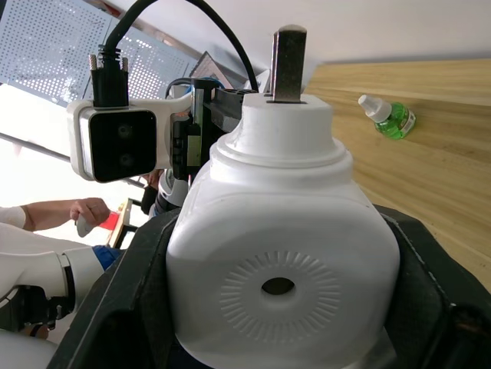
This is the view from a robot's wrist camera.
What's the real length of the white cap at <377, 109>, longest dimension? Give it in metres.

0.049 m.

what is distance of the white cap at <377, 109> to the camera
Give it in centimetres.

41.9 cm.

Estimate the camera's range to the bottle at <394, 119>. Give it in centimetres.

42.9 cm.

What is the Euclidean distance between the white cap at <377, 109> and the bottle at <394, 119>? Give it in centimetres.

3.3 cm.

